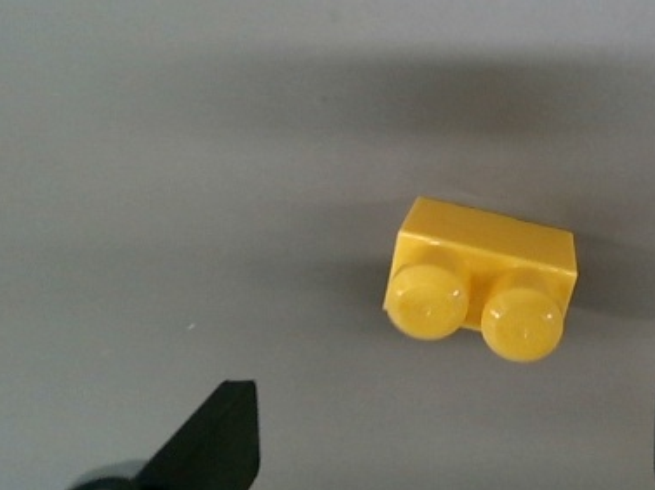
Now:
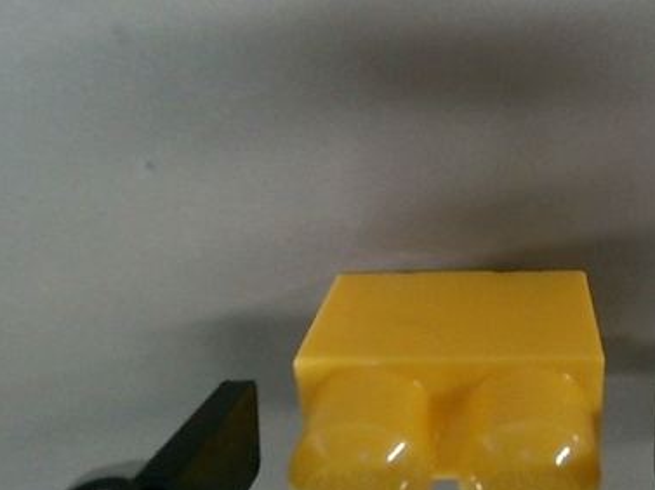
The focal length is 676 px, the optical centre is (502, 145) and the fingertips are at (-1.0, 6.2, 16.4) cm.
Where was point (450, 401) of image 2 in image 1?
[481, 277]
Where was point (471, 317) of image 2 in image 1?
[500, 237]
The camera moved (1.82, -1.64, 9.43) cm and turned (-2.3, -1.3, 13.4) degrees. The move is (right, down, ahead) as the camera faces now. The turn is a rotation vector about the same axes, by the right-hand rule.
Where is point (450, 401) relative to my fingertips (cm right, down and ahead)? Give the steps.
Same point in image 1: (481, 277)
Lens distortion: small
With the camera's turn undone = (481, 277) rotated by (2.3, 1.3, -13.4) degrees = (524, 249)
Parallax in y = 249 - 401 = -152 px
Pixels from centre = 249 - 145 = 104 px
Depth = (focal length · move down - pixels from centre · move ahead) / parallax = (676 · (-1.64) - 104 · 9.43) / (-152) = (-1108.64 - 980.72) / (-152) = -2089.36 / (-152) = 13.7 cm
Right of the camera = (x - centre x) · depth / focal length = (450 - 502) · 13.7 / 676 = -1.1 cm
Down from the camera = (y - centre y) · depth / focal length = (401 - 145) · 13.7 / 676 = 5.2 cm
Offset = (right, down, depth) - fingertips = (-1.1, 5.2, 13.7) - (-1.0, 6.2, 16.4) = (-0.1, -1.0, -2.7) cm
Between the fingers? maybe
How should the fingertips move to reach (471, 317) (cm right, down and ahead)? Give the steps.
Same point in image 1: (500, 237)
Lens distortion: small
With the camera's turn undone = (500, 237) rotated by (2.3, 1.3, -13.4) degrees = (533, 206)
Parallax in y = 206 - 317 = -111 px
Pixels from centre = 206 - 145 = 61 px
Depth = (focal length · move down - pixels from centre · move ahead) / parallax = (676 · (-1.64) - 61 · 9.43) / (-111) = (-1108.64 - 575.23) / (-111) = -1683.87 / (-111) = 15.2 cm
Right of the camera = (x - centre x) · depth / focal length = (471 - 502) · 15.2 / 676 = -0.7 cm
Down from the camera = (y - centre y) · depth / focal length = (317 - 145) · 15.2 / 676 = 3.9 cm
Offset = (right, down, depth) - fingertips = (-0.7, 3.9, 15.2) - (-1.0, 6.2, 16.4) = (0.3, -2.3, -1.2) cm
Between the fingers? no
